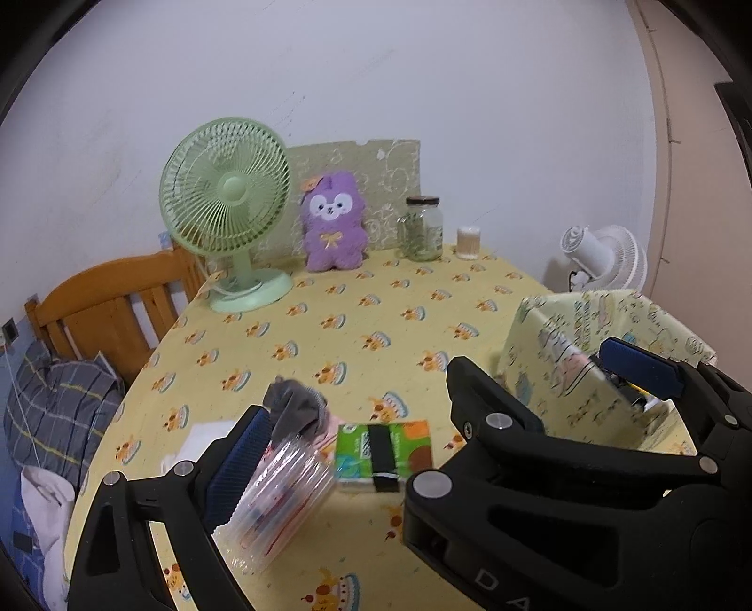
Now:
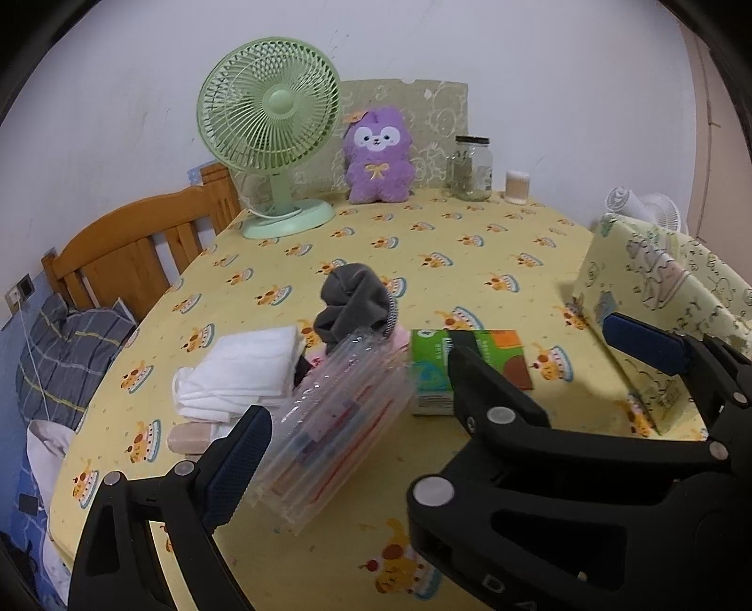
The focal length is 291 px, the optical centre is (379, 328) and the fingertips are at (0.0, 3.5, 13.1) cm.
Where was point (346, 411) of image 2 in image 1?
[284, 494]
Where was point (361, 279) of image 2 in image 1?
[291, 395]
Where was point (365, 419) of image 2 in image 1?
[298, 499]
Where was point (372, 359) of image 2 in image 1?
[299, 460]
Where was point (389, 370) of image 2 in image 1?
[314, 464]
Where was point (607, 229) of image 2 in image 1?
[524, 316]
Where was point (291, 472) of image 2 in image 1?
[250, 533]
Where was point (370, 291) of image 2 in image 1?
[298, 403]
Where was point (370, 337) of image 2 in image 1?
[298, 441]
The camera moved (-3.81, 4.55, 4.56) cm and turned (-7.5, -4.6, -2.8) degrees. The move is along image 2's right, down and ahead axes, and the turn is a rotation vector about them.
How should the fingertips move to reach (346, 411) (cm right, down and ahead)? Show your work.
Same point in image 1: (284, 494)
Lens distortion: too large to triangulate
Depth by eye ≈ 12.6 cm
Right of the camera = (x − centre x) × depth / focal length = (346 − 379) × 12.6 / 291 = -1.4 cm
Down from the camera = (y − centre y) × depth / focal length = (411 − 328) × 12.6 / 291 = 3.6 cm
From the fingertips = (right, down, depth) − fingertips = (-1.4, 3.6, 12.6) − (0.0, 3.5, 13.1) = (-1.4, 0.1, -0.5) cm
Is that point where the fingertips would close? yes
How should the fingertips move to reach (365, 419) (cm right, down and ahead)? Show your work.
Same point in image 1: (298, 499)
Lens distortion: too large to triangulate
Depth by eye ≈ 12.7 cm
Right of the camera = (x − centre x) × depth / focal length = (365 − 379) × 12.7 / 291 = -0.6 cm
Down from the camera = (y − centre y) × depth / focal length = (419 − 328) × 12.7 / 291 = 4.0 cm
From the fingertips = (right, down, depth) − fingertips = (-0.6, 4.0, 12.7) − (0.0, 3.5, 13.1) = (-0.6, 0.5, -0.4) cm
Is that point where the fingertips would close? yes
